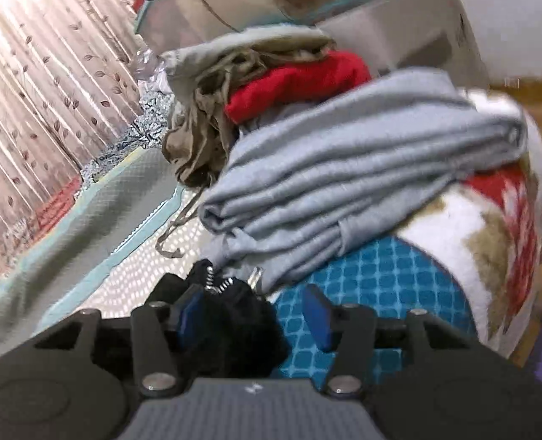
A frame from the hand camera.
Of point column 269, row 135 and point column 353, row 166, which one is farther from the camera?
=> Point column 269, row 135
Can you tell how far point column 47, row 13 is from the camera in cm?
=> 89.8 cm
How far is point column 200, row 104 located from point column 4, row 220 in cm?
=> 129.1 cm
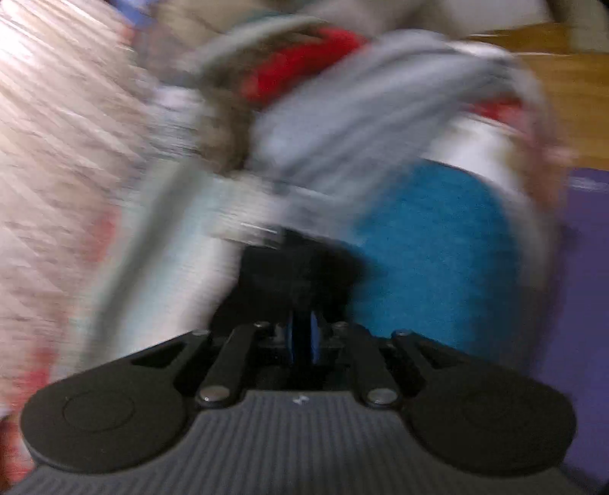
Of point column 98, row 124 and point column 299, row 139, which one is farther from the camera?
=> Point column 98, row 124
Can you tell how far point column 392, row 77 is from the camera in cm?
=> 22.8 cm
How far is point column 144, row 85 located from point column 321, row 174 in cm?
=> 137.9 cm
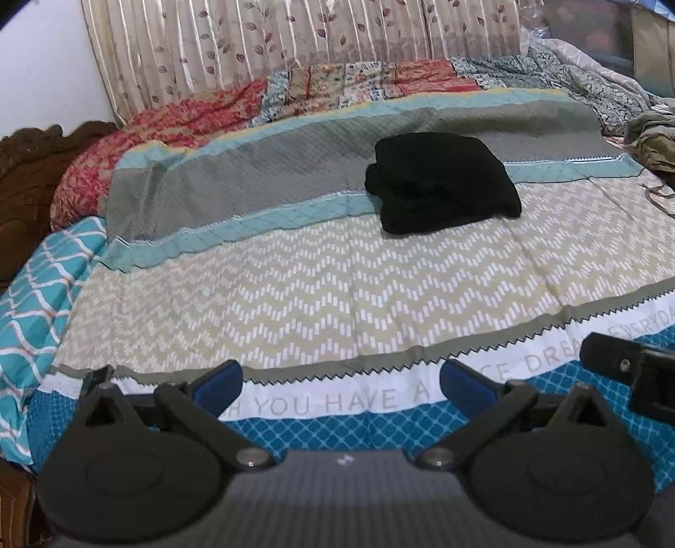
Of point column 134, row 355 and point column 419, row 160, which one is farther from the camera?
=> Point column 419, row 160
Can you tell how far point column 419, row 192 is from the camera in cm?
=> 38.8 cm
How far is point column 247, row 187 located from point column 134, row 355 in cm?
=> 42.6 cm
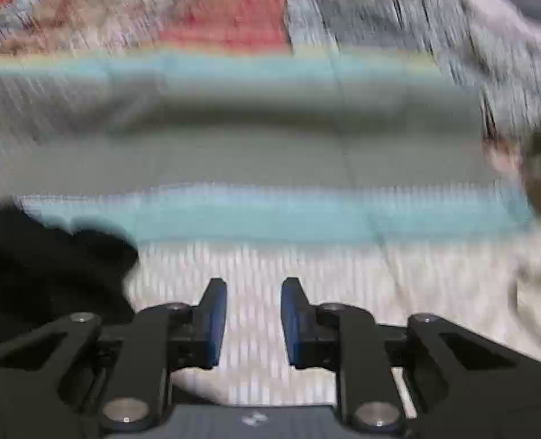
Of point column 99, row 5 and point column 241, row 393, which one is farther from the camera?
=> Point column 99, row 5
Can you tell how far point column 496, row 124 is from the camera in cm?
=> 53.9 cm
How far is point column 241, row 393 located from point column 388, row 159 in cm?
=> 35.3 cm
